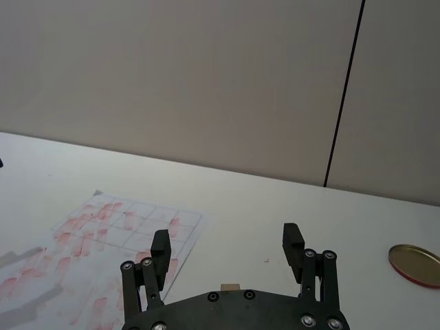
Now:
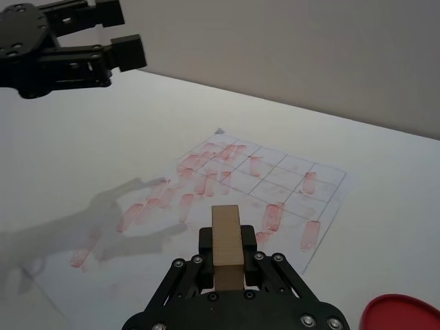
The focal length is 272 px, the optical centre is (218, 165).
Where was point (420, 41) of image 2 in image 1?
[239, 113]
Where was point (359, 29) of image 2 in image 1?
[201, 103]
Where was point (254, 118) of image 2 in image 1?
[130, 176]
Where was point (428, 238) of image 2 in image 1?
[252, 255]
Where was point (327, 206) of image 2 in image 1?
[185, 245]
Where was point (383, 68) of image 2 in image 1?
[222, 130]
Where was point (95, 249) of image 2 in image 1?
out of view
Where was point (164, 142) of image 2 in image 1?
[41, 210]
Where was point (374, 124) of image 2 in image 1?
[226, 170]
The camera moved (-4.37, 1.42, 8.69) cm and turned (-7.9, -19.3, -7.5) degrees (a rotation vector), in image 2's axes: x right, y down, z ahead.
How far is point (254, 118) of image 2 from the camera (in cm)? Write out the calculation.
Match in image 1: (130, 176)
Lens distortion: small
Without the rotation = (130, 176) rotated by (7.9, 19.3, 7.5) degrees = (226, 133)
Parallax in x = 226 - 254 = -28 px
Pixels from centre = 226 - 218 = 8 px
Depth = (focal length * move right - pixels from centre * move ahead) / parallax = (272 * (-4.37) - 8 * 8.69) / (-28) = (-1188.64 - 69.52) / (-28) = -1258.16 / (-28) = 44.9 cm
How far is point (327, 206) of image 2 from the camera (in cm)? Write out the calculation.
Match in image 1: (185, 245)
Lens distortion: small
Without the rotation = (185, 245) rotated by (7.9, 19.3, 7.5) degrees = (270, 207)
Parallax in x = 270 - 327 = -57 px
Pixels from centre = 270 - 218 = 52 px
Depth = (focal length * move right - pixels from centre * move ahead) / parallax = (272 * (-4.37) - 52 * 8.69) / (-57) = (-1188.64 - 451.88) / (-57) = -1640.52 / (-57) = 28.8 cm
